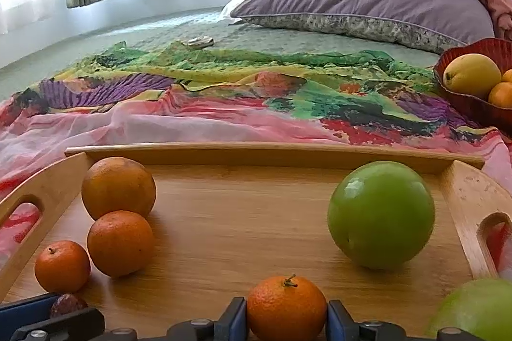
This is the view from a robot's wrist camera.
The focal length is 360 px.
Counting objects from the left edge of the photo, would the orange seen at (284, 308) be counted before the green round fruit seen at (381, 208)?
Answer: yes
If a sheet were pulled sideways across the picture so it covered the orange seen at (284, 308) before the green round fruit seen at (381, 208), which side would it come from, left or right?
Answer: left
